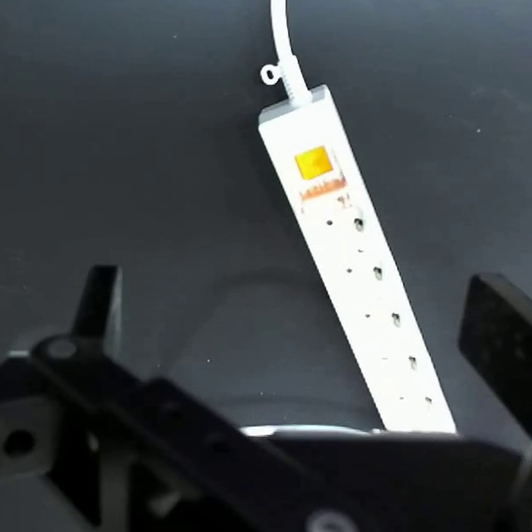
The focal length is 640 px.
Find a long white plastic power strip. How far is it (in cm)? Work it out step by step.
Pixel: (362, 280)
Edge pixels: (285, 194), (359, 170)
Size in pixels = √((359 − 285)² + (194 − 170)²) = 78 px
Real size ≈ 5.2 cm
Distance = focal length × real size / size in pixels = 640 × 5.2 / 78 = 42.7 cm
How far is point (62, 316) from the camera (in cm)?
56.8
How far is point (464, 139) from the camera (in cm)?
43.8
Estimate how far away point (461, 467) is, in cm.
9.1
